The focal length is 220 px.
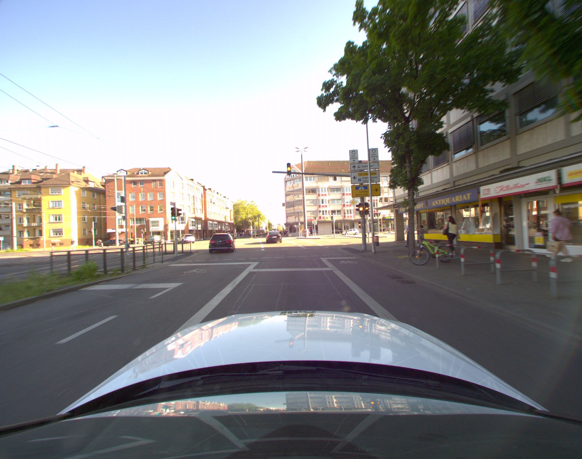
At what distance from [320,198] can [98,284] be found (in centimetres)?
5433

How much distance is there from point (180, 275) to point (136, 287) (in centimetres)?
161

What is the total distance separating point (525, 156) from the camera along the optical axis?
29.1ft

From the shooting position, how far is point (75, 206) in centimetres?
5334

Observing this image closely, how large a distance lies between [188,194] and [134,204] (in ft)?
42.2

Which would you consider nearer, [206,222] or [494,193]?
[494,193]

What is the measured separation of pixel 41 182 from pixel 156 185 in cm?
2912

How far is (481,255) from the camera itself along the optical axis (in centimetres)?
871

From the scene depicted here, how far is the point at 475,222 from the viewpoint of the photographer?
12048 millimetres

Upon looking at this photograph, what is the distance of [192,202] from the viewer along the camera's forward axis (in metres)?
63.9

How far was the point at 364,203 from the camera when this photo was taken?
59.9 metres

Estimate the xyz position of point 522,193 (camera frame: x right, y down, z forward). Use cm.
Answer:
(952, -144, 911)

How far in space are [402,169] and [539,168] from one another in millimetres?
4256

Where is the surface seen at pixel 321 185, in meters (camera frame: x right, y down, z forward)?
(7.18, -11.33, 58.24)

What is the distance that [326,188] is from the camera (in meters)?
58.4

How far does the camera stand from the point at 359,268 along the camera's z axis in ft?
26.8

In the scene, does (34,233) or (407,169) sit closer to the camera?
(407,169)

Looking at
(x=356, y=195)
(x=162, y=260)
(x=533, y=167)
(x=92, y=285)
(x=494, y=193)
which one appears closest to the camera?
(x=92, y=285)

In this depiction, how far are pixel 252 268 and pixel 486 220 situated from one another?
1209 centimetres

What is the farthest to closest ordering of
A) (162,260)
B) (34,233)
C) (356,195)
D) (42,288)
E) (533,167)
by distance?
(34,233) > (356,195) > (162,260) > (533,167) > (42,288)

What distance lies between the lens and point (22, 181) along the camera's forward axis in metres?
54.0

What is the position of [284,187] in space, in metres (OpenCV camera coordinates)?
(-2.90, -11.36, 62.13)

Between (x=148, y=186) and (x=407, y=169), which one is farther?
(x=148, y=186)
